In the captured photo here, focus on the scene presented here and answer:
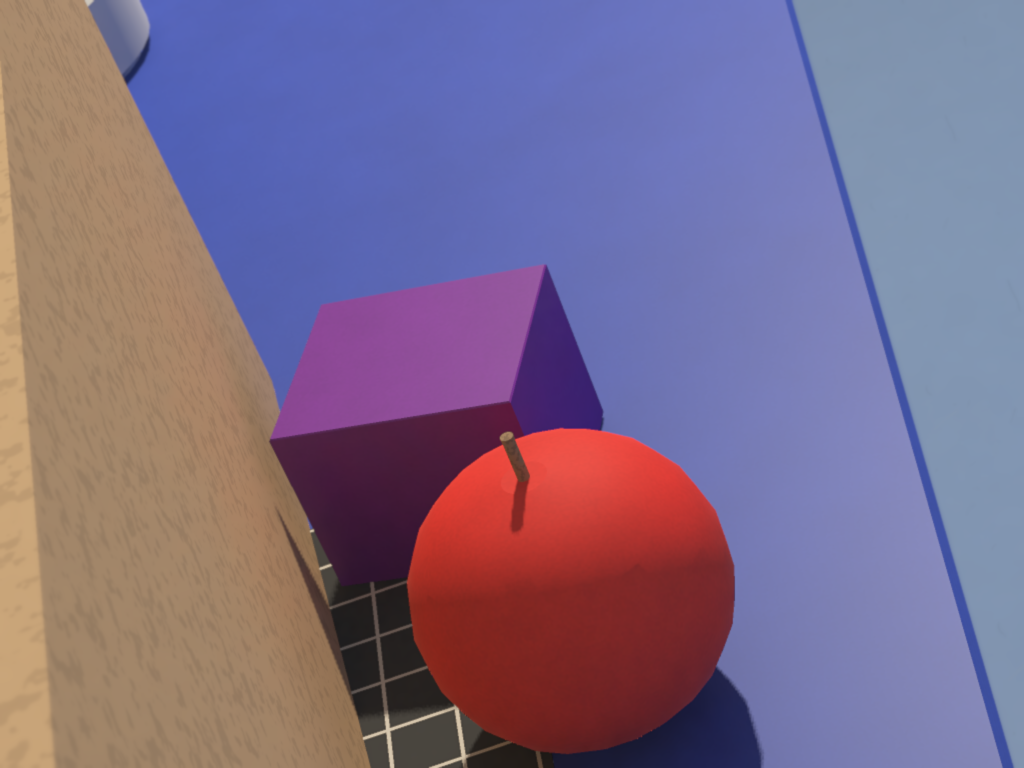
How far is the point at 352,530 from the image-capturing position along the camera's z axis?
0.494 metres

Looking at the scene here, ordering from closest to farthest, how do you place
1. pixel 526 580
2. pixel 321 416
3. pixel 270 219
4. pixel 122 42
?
pixel 526 580
pixel 321 416
pixel 270 219
pixel 122 42

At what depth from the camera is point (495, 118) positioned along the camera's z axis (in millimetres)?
659

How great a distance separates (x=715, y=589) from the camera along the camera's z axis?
416mm

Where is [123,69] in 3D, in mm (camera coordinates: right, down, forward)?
(-133, -107, 763)

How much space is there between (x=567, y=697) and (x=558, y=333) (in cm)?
11.7

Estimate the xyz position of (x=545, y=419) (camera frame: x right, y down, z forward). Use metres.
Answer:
(0.007, 0.008, 0.483)

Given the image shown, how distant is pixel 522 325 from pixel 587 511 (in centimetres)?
8.5

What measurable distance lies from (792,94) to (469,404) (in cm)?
18.9

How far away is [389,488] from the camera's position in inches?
19.06

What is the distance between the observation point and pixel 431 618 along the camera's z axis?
1.369 feet

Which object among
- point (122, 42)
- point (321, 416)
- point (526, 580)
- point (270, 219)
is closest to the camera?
point (526, 580)

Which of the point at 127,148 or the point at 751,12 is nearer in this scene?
the point at 127,148

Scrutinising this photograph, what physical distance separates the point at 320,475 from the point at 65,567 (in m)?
0.227

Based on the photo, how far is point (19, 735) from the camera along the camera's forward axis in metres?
0.223

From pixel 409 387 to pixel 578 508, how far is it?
0.269 feet

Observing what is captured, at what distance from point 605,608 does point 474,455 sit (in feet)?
0.262

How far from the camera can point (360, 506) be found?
1.604 feet

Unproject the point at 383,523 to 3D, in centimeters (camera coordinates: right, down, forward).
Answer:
(-2.8, 3.1, 49.1)

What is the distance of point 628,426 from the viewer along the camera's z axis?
51.9cm

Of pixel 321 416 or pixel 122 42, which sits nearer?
pixel 321 416

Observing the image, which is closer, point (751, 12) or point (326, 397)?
point (326, 397)

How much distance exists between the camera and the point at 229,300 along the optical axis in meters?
0.563
